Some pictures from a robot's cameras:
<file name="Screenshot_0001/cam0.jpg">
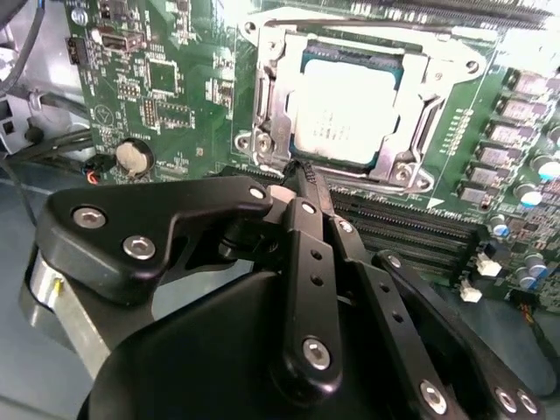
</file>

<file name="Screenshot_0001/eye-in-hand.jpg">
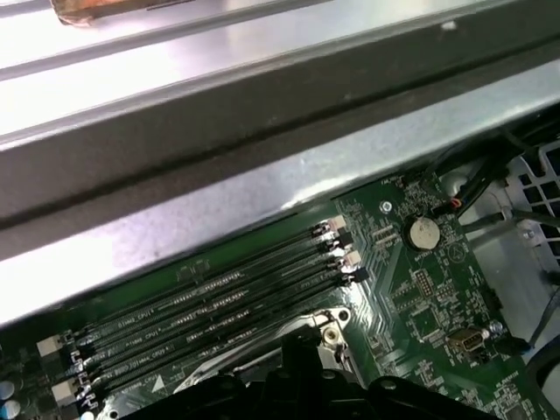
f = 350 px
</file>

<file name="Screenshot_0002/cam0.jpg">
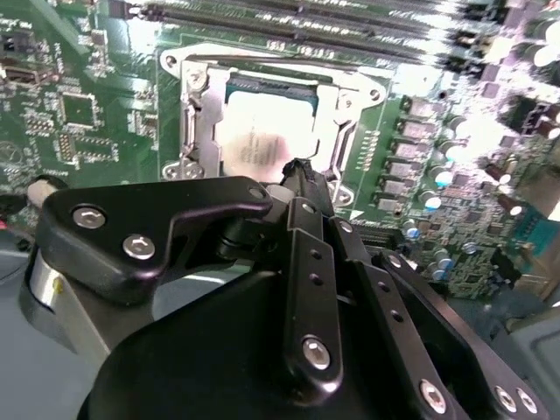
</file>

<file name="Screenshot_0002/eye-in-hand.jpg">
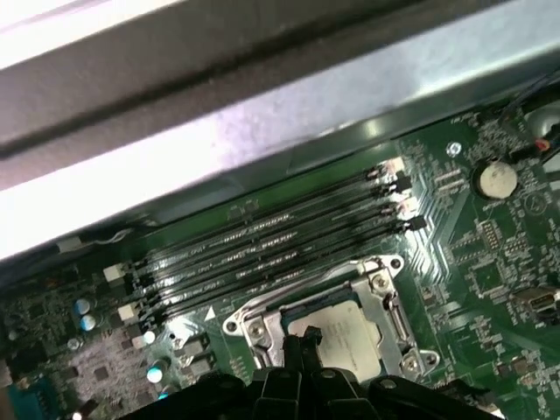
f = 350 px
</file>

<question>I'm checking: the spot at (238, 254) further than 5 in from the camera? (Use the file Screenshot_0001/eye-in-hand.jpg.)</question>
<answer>Yep.</answer>
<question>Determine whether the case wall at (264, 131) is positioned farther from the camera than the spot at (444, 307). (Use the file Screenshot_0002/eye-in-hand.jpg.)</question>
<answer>Nope.</answer>
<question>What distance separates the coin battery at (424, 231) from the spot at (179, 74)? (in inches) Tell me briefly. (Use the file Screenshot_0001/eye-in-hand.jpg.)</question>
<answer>The distance is about 7.1 in.</answer>
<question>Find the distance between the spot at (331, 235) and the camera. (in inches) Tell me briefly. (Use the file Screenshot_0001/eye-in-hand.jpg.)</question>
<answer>Somewhere near 7.5 in.</answer>
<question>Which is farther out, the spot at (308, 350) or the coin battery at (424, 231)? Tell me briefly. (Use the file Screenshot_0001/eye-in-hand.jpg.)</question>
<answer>The coin battery at (424, 231), I'd say.</answer>
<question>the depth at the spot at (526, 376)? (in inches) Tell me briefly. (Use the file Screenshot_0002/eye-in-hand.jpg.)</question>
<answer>It's about 7.5 in away.</answer>
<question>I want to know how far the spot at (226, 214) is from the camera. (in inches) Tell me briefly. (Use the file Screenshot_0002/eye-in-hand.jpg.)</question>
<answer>7.4 in, roughly.</answer>
